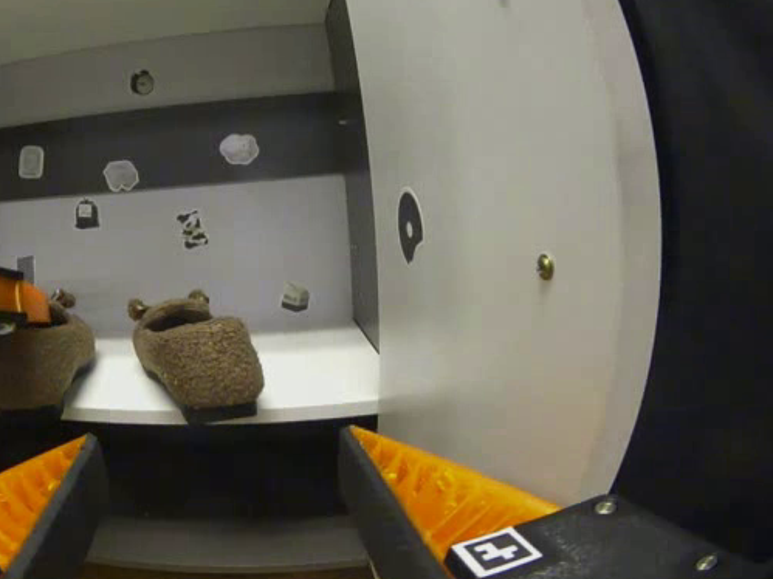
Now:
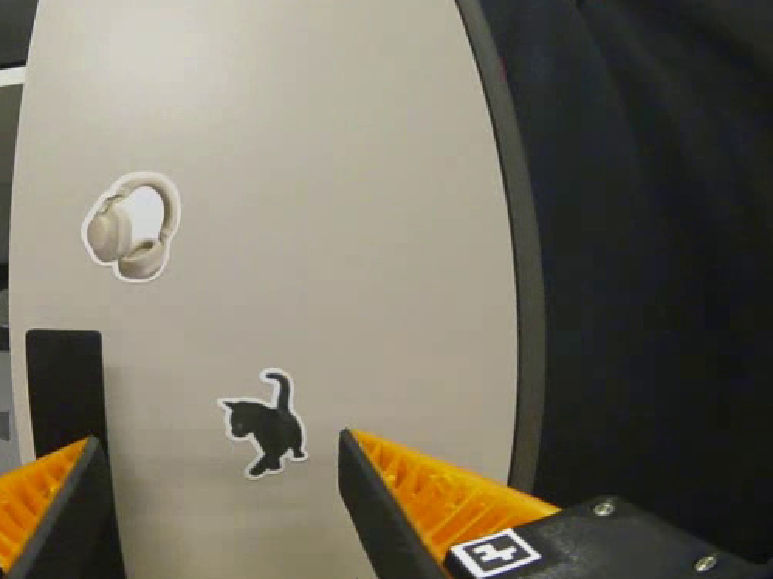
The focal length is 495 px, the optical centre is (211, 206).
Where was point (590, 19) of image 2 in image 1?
out of view
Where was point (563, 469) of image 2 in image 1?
hidden
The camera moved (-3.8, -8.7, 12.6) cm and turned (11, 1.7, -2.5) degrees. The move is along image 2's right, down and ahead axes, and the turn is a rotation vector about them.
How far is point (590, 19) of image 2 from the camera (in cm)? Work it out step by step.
In image 1: out of view, so can't triangulate
Depth by eye ≈ 75.1 cm
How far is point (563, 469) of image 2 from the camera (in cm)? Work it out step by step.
In image 1: hidden, so can't triangulate
Depth by eye ≈ 52.1 cm
